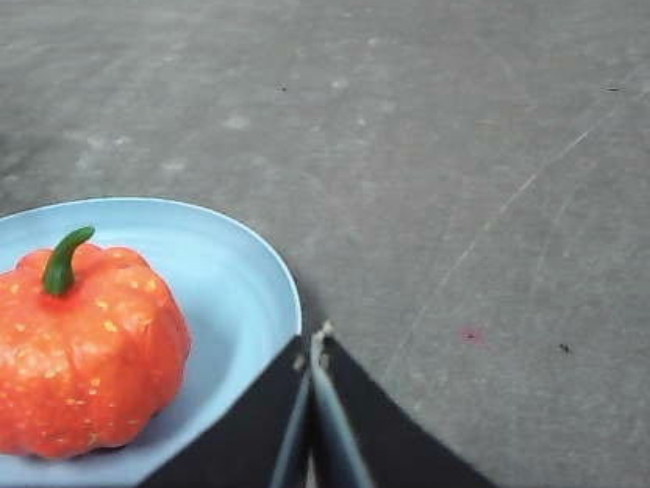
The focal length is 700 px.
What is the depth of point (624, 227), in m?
0.344
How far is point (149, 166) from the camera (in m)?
0.426
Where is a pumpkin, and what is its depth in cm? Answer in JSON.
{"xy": [71, 352], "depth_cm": 22.7}
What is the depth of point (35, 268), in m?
0.258
